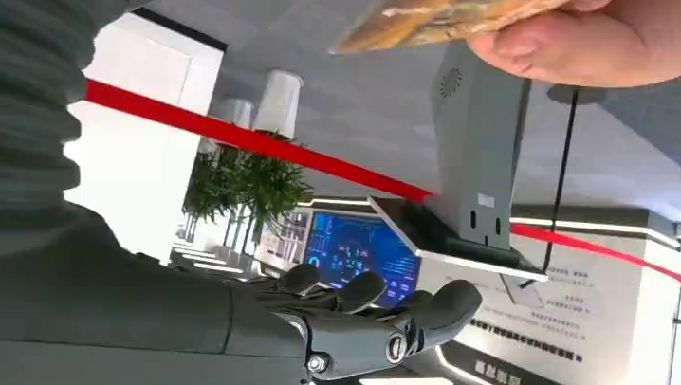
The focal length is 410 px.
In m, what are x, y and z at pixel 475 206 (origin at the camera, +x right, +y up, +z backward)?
(0.375, -0.038, -1.125)

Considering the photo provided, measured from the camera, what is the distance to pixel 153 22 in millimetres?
2367

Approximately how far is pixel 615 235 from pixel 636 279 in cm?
54.2

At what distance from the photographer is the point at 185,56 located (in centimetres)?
246.7

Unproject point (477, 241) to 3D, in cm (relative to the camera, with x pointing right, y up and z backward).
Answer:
(37.4, -13.3, -110.4)

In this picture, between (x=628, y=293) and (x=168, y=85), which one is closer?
(x=168, y=85)

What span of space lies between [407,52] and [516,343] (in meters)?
4.47

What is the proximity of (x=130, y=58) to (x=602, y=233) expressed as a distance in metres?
5.11

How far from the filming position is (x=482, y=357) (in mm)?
5506

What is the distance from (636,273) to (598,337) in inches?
32.86

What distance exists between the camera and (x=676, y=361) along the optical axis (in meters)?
4.77

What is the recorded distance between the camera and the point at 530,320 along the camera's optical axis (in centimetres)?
511.9

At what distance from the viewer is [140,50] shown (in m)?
2.33

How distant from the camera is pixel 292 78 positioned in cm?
282.1

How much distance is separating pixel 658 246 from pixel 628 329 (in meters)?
1.06

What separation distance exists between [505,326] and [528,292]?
11.789 feet

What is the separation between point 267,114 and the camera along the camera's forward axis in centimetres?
276.8

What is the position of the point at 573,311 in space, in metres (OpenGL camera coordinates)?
(2.778, -1.421, -4.760)

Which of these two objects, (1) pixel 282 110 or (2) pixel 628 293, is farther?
(2) pixel 628 293

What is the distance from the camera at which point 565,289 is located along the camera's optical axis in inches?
192.52
